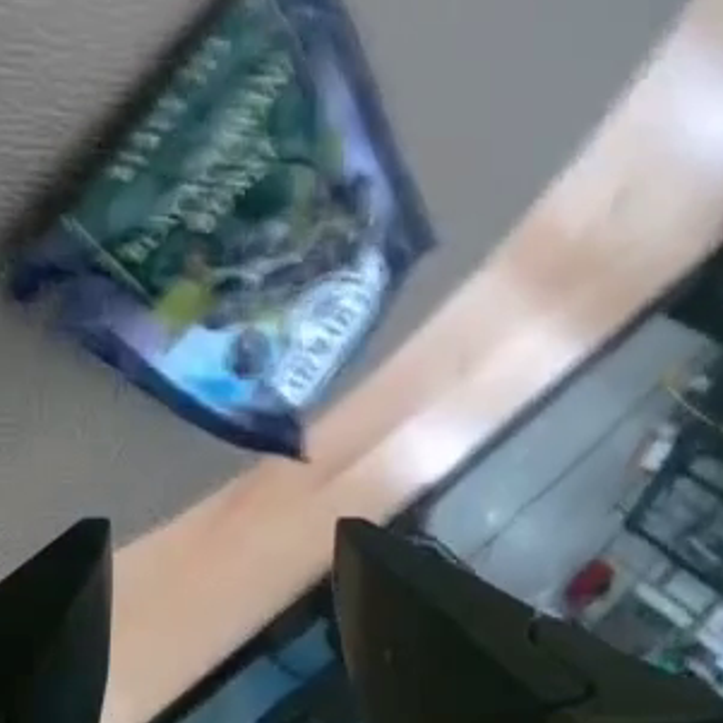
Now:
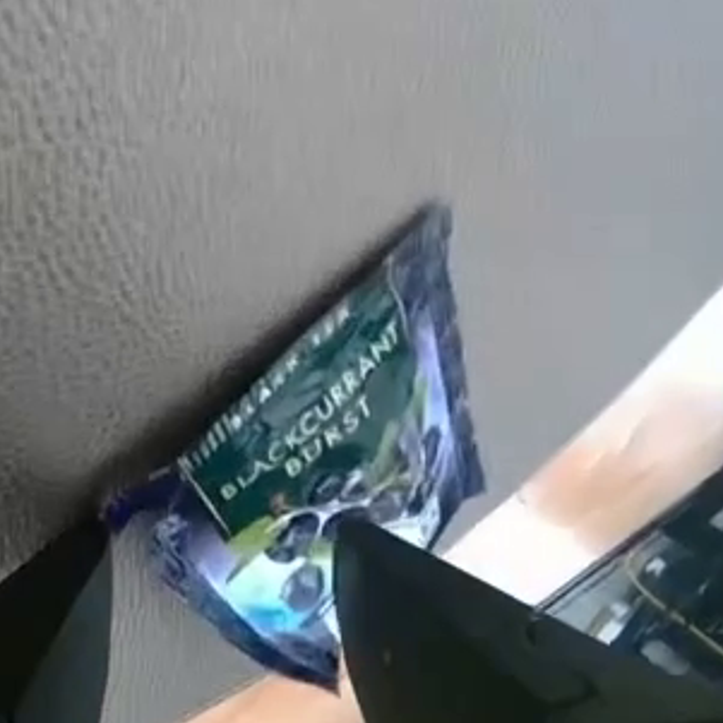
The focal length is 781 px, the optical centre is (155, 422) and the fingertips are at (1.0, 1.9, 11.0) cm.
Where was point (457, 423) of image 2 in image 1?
[388, 167]
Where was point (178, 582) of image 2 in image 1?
[110, 355]
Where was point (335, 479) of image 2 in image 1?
[257, 234]
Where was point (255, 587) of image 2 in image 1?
[196, 358]
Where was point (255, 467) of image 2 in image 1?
[162, 223]
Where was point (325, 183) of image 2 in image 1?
out of view
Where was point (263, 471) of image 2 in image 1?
[172, 228]
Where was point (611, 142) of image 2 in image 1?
out of view
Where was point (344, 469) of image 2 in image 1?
[265, 223]
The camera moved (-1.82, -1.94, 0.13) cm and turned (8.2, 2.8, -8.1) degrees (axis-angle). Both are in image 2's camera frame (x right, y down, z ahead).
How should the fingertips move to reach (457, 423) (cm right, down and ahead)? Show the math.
Same point in image 1: (388, 167)
Lens distortion: small
Corrected for the turn = (388, 167) rotated by (-8.2, -2.8, 8.1) degrees = (365, 319)
Parallax in y = 319 − 423 = -104 px
Pixels from centre = 319 − 422 = -103 px
Depth = (focal length × move down − pixels from centre × move ahead) / parallax = (781 × (-1.94) − (-103) × 0.13) / (-104) = (-1515.14 − (-13.39)) / (-104) = -1501.75 / (-104) = 14.4 cm
Right of the camera = (x − centre x) × depth / focal length = (457 − 155) × 14.4 / 781 = 5.6 cm
Down from the camera = (y − centre y) × depth / focal length = (423 − 422) × 14.4 / 781 = 0.0 cm
Offset = (right, down, depth) − fingertips = (5.6, 0.0, 14.4) − (1.0, 1.9, 11.0) = (4.6, -1.9, 3.4) cm
Between the fingers? no
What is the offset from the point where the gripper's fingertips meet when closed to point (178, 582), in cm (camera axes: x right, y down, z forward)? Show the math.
Same point in image 1: (110, 355)
Lens distortion: small
Corrected for the turn = (110, 355) rotated by (-8.2, -2.8, 8.1) degrees = (74, 458)
Parallax in y = 458 − 582 = -124 px
Pixels from centre = 458 − 422 = 36 px
Depth = (focal length × move down − pixels from centre × move ahead) / parallax = (781 × (-1.94) − 36 × 0.13) / (-124) = (-1515.14 − 4.68) / (-124) = -1519.82 / (-124) = 12.3 cm
Right of the camera = (x − centre x) × depth / focal length = (178 − 155) × 12.3 / 781 = 0.4 cm
Down from the camera = (y − centre y) × depth / focal length = (582 − 422) × 12.3 / 781 = 2.5 cm
Offset = (right, down, depth) − fingertips = (0.4, 2.5, 12.3) − (1.0, 1.9, 11.0) = (-0.6, 0.6, 1.3) cm
Between the fingers? maybe
